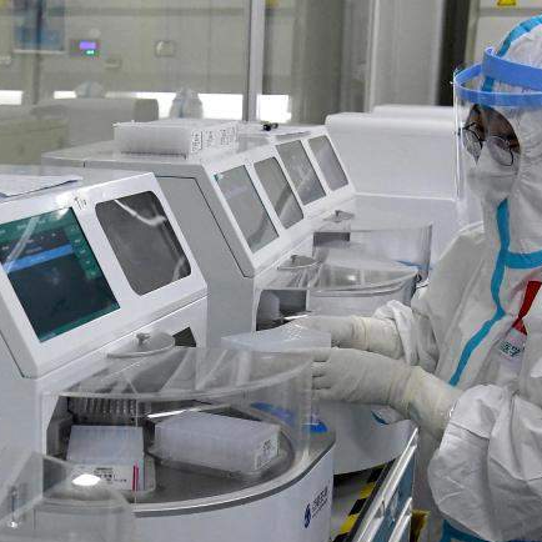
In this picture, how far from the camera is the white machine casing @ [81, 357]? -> The camera is 207.5 centimetres from the white machine casing @ [81, 357].
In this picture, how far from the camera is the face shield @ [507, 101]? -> The camera is 227.7 centimetres from the face shield @ [507, 101].
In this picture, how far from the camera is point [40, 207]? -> The camera is 213.5 centimetres from point [40, 207].
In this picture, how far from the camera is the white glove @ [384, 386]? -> The camera is 244.8 centimetres from the white glove @ [384, 386].
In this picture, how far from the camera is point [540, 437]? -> The camera is 221.8 centimetres from point [540, 437].
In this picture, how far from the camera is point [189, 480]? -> The camera is 213.7 centimetres from point [189, 480].
